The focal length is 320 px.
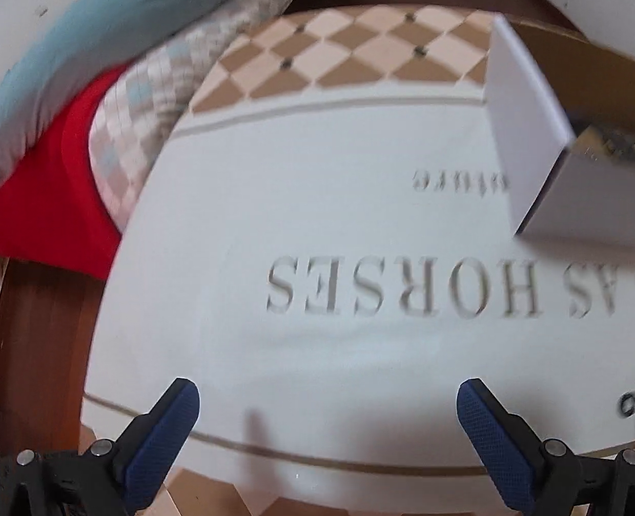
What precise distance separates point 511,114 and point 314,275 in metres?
0.142

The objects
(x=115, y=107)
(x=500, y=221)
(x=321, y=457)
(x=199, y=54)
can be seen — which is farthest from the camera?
(x=199, y=54)

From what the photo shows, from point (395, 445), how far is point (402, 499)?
1.11 inches

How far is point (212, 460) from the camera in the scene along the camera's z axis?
135 millimetres

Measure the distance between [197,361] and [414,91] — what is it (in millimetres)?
233

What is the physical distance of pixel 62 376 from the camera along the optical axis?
2.395ft

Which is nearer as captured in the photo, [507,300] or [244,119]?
[507,300]

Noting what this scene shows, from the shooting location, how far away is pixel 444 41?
0.226 m

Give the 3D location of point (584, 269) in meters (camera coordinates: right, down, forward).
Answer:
(0.145, 0.002, 0.125)

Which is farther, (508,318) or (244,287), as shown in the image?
(244,287)

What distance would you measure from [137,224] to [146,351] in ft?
0.340

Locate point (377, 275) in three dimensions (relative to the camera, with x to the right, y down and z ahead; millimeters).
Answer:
(30, 9, 155)

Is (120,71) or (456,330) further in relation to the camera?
(120,71)

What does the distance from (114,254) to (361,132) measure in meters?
0.353

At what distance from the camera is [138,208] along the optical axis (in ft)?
0.742

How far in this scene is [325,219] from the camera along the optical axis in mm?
175

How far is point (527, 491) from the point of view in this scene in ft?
0.158

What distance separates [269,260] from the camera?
174 mm

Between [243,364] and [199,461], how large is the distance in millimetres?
63

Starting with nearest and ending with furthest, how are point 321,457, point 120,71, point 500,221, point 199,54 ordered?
point 321,457, point 500,221, point 120,71, point 199,54

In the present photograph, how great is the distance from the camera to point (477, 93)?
19.0 centimetres

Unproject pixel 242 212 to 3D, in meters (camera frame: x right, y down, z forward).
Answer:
(-0.047, -0.029, 0.193)

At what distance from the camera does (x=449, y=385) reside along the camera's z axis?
0.125 metres
